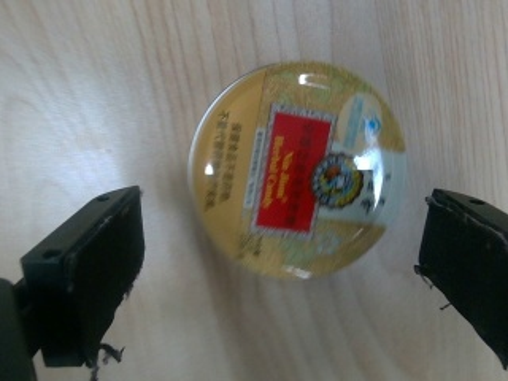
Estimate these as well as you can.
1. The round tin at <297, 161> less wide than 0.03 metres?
No.
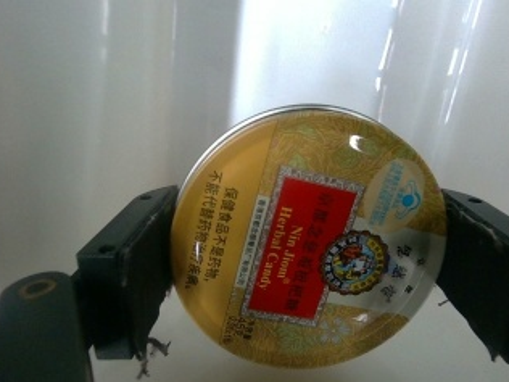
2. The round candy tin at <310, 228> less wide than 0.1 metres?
Yes.
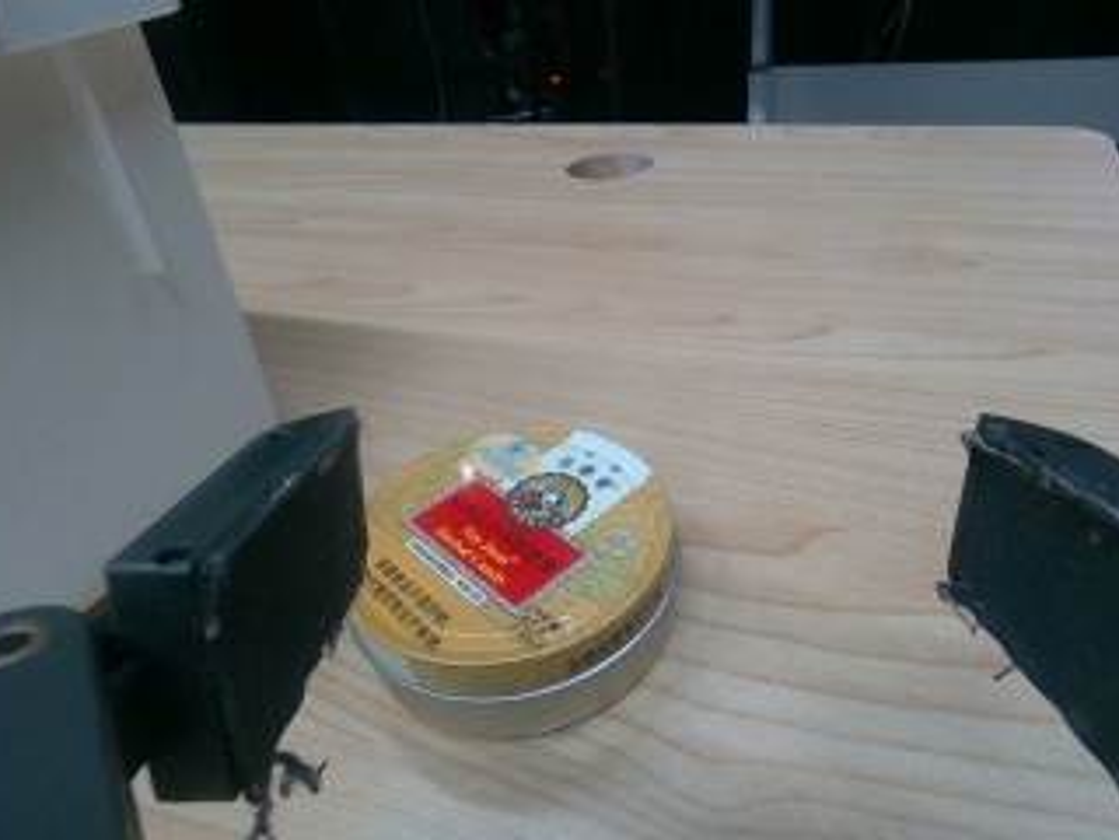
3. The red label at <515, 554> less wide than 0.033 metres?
Yes.
